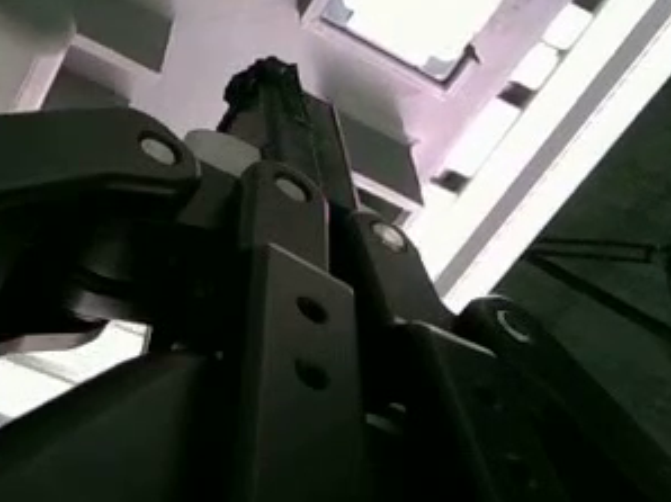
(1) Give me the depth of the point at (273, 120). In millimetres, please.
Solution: About 157 millimetres from the camera.
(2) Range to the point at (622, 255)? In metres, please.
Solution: Its depth is about 1.392 metres.
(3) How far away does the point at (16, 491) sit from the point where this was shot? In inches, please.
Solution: Looks like 2.6 inches.
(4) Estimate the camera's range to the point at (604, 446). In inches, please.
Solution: The depth is 4.3 inches.
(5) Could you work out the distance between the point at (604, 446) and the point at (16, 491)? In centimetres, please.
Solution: Just about 6.9 centimetres.
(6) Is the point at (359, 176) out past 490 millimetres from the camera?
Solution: No
